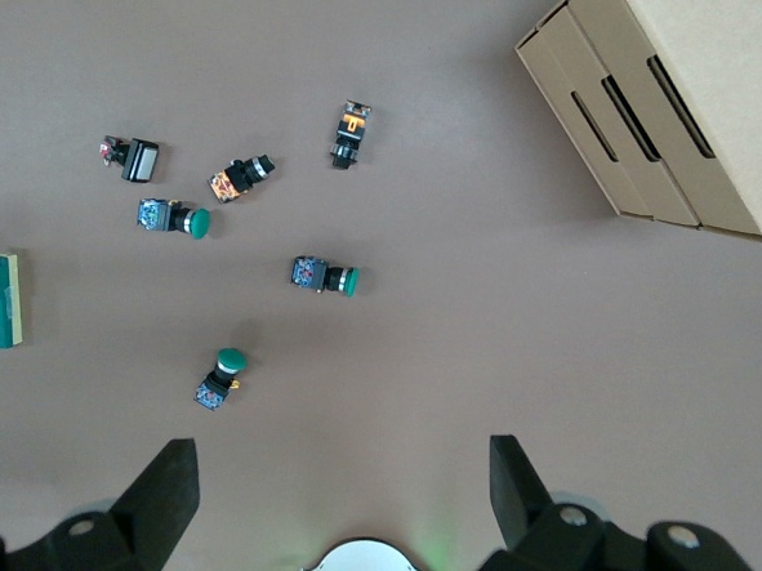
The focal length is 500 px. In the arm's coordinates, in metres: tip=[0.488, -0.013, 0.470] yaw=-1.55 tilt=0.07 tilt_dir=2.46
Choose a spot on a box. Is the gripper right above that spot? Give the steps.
Box: at (653, 65)
Going straight down, the gripper lands at: (381, 247)
Gap right in the picture: about 0.207 m
Gap up in the picture: about 0.168 m
Picture right, in the arm's axes = (cos(yaw), sin(yaw)) = (cos(-1.55), sin(-1.55)) = (0.021, -1.000)
Picture up, in the arm's axes = (-sin(yaw), cos(yaw)) = (1.000, 0.021)
Move = gap right * picture right + gap up * picture up = 0.207 * (0.021, -1.000) + 0.168 * (1.000, 0.021) = (0.172, -0.203) m
New position = tip + move = (0.488, -0.013) + (0.172, -0.203) = (0.660, -0.216) m
Length of the move = sqrt(0.172^2 + (-0.203)^2) = 0.266 m
Lined up (within 0.02 m)? 0.266 >= 0.02, so no
